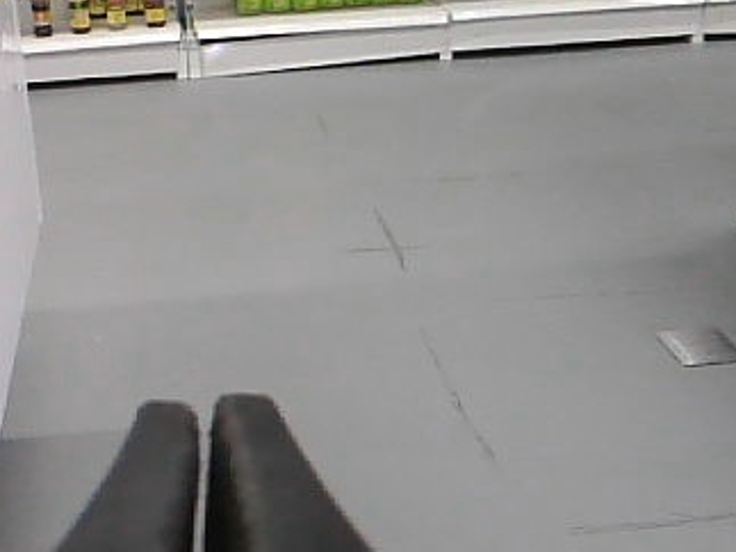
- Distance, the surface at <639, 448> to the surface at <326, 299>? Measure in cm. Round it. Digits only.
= 70
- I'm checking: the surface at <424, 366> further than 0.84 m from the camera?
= Yes.
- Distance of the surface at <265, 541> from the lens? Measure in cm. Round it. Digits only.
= 9
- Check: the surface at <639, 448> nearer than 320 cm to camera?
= Yes.
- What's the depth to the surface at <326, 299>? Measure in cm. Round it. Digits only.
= 229
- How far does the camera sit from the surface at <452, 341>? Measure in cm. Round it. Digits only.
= 214
